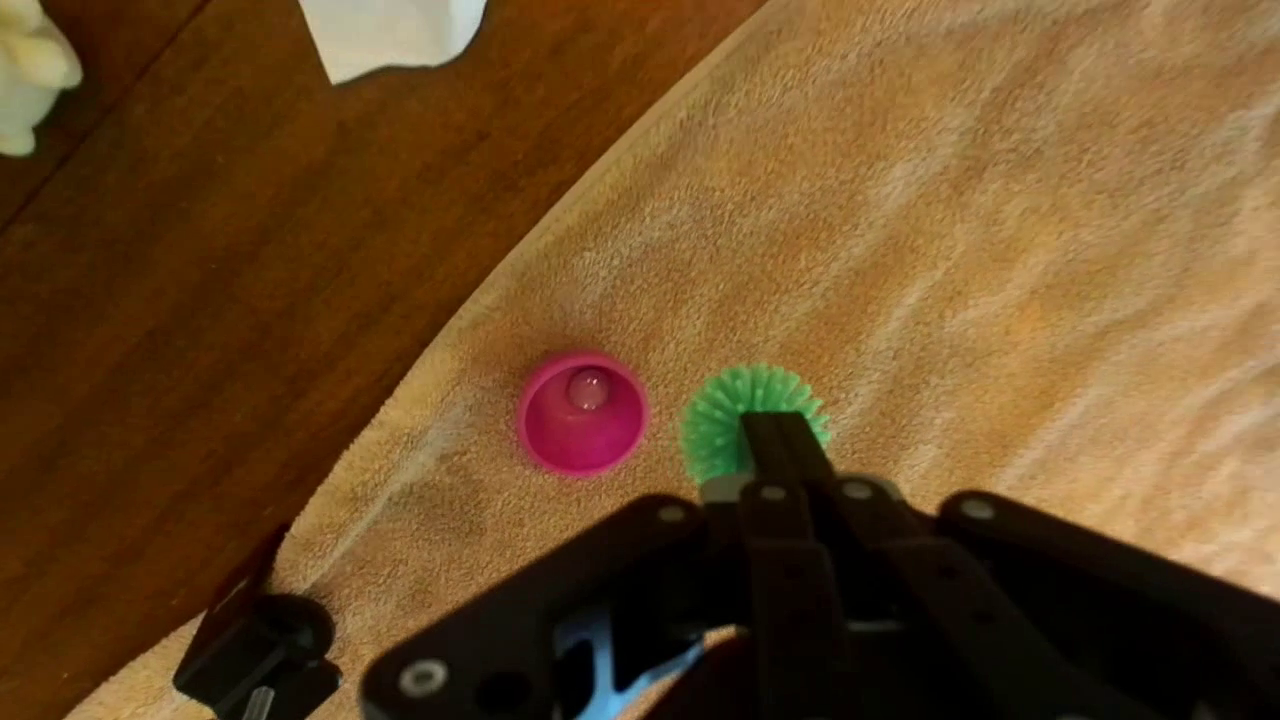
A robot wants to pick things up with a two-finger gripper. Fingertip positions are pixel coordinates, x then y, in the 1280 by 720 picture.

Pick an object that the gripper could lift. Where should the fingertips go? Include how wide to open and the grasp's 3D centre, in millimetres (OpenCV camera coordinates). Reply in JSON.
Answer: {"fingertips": [[494, 411], [660, 375]], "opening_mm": 80, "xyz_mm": [-31, 14, 349]}

